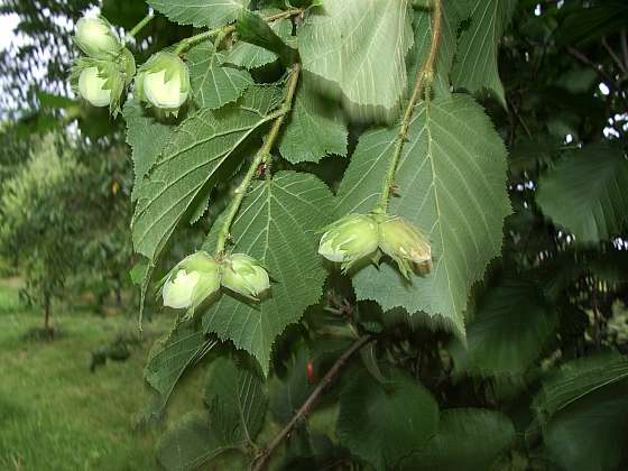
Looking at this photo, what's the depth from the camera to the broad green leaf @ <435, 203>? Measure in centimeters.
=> Estimated at 42.7 centimeters.
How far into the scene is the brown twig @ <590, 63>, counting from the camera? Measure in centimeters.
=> Approximately 80.7 centimeters.
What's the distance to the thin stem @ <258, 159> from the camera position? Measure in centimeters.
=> Around 38.6 centimeters.
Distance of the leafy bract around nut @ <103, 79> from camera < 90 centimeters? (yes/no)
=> yes
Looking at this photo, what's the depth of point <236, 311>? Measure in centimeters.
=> 44.6 centimeters.
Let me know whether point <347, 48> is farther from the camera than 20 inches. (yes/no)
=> no
